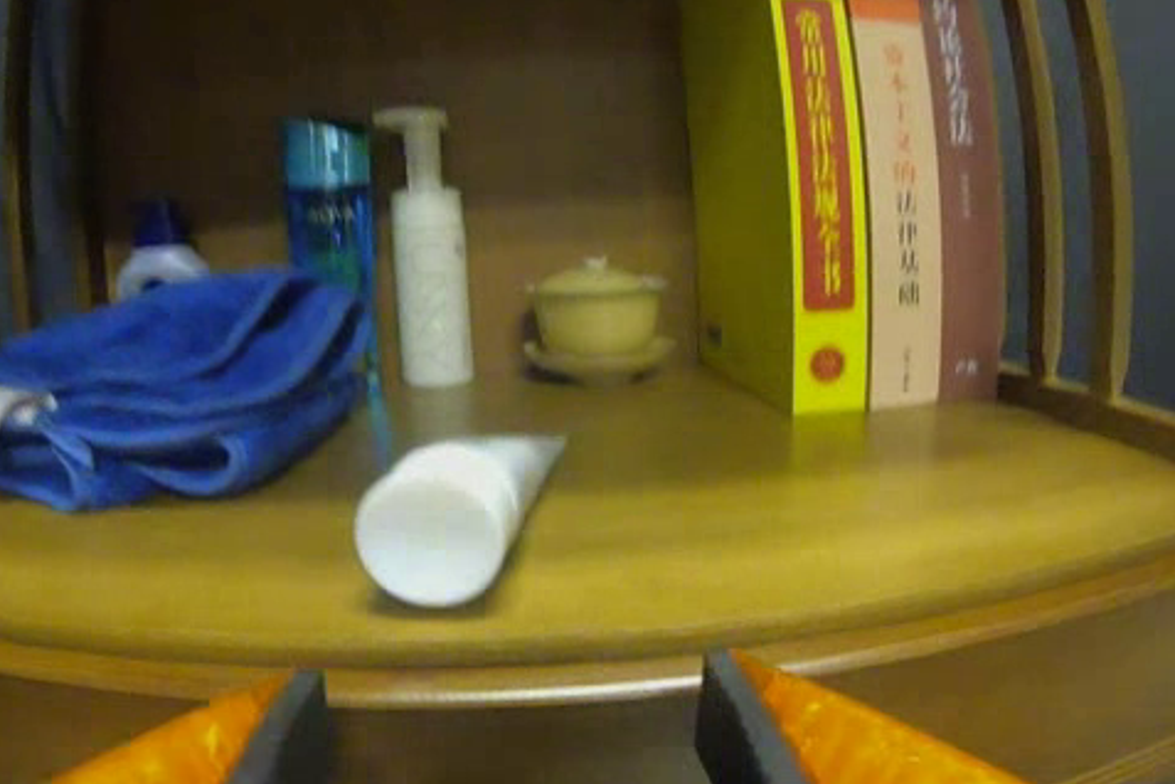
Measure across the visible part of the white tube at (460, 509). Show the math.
True size ~ 3.3 cm
Opposite edges: (388, 473), (516, 537)
Size in the image = sqrt((516 - 388)**2 + (537 - 473)**2) = 143 px
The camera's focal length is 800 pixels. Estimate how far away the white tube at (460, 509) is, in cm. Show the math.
Depth = focal length * true size / size in the image = 800 * 3.3 / 143 = 18.5 cm
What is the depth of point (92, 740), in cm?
15.4
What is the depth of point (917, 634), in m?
0.156
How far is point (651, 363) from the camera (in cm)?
44.5
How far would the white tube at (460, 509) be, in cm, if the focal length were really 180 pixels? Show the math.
Depth = focal length * true size / size in the image = 180 * 3.3 / 143 = 4.2 cm
